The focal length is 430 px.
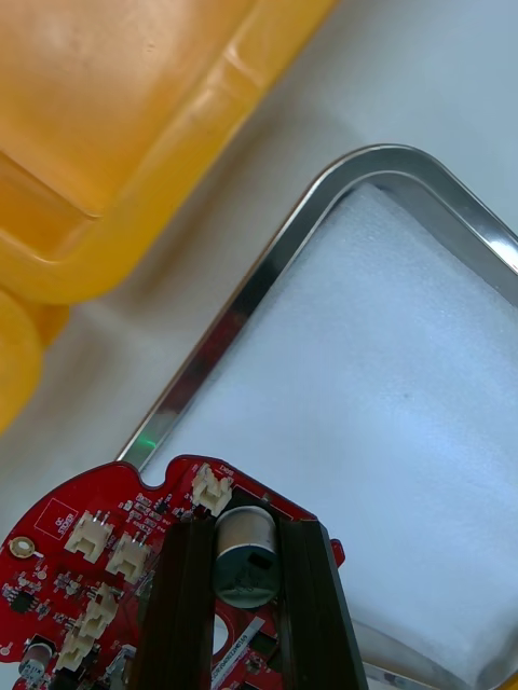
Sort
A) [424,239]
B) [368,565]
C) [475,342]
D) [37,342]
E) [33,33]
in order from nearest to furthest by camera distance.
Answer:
[37,342] < [33,33] < [424,239] < [475,342] < [368,565]

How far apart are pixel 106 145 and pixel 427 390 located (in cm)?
20.6

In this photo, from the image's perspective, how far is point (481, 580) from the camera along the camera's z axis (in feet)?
1.001

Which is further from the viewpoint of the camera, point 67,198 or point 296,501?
point 296,501

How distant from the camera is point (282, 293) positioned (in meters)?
0.206

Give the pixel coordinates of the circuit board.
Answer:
(97, 540)

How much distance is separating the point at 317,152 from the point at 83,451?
7.53 inches

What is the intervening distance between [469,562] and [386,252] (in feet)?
0.781

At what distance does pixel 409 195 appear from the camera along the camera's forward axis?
0.597ft

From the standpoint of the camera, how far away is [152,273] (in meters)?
0.200

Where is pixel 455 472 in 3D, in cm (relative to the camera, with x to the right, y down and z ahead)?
(13.1, 8.7, 26.5)

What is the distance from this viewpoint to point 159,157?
0.122 meters

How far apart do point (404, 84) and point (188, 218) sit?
11.3 cm

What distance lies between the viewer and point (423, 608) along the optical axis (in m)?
0.307

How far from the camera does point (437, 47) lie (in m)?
0.184

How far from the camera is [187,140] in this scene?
12.1cm

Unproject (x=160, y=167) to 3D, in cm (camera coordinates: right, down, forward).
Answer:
(-2.6, -4.9, 12.3)

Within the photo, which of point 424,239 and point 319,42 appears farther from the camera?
point 424,239
